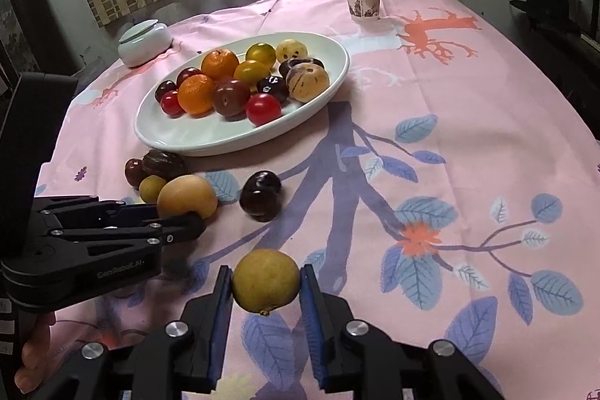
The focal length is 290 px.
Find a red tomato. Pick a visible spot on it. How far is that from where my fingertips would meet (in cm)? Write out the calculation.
Where the fingertips would meet: pixel (270, 280), depth ≈ 12.9 cm
Red tomato: pixel (262, 109), depth ≈ 25.5 cm
Ahead = object depth - fingertip depth = 25.5 - 12.9 = 12.6 cm
Right of the fingertips ≈ -0.6 cm
Down from the fingertips ≈ -12.0 cm
Total distance = √(ahead² + right² + down²) = √(12.6² + (-0.6)² + (-12.0)²) = 17.4 cm
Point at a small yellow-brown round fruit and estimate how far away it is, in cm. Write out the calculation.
Pixel: (265, 279)
Edge pixels: (266, 249), (266, 315)
Size in the image = 315 - 249 = 66 px
Real size ≈ 2.8 cm
Distance = focal length × real size / size in the image = 290 × 2.8 / 66 = 12.3 cm
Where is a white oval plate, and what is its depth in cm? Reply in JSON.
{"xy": [202, 130], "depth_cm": 30.0}
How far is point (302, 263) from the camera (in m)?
0.179
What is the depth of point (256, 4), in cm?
64.4
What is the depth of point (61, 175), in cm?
36.0
